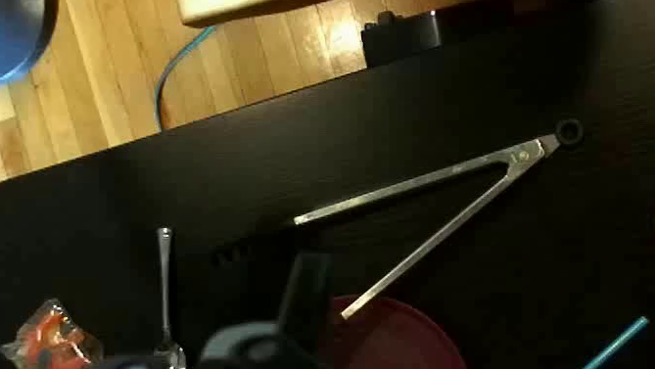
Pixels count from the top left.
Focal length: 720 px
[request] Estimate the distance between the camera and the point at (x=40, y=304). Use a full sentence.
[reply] Seen from the camera, the point at (x=40, y=304) lies at a depth of 739 millimetres.
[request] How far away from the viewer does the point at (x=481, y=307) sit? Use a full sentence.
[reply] The range from the camera to the point at (x=481, y=307) is 611 millimetres.
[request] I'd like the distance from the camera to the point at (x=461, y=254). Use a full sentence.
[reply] In this image, the depth of the point at (x=461, y=254) is roughly 612 millimetres.
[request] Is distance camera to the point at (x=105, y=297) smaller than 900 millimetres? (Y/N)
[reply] Y.
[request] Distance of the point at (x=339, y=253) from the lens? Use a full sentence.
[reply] From the lens, the point at (x=339, y=253) is about 642 millimetres away.
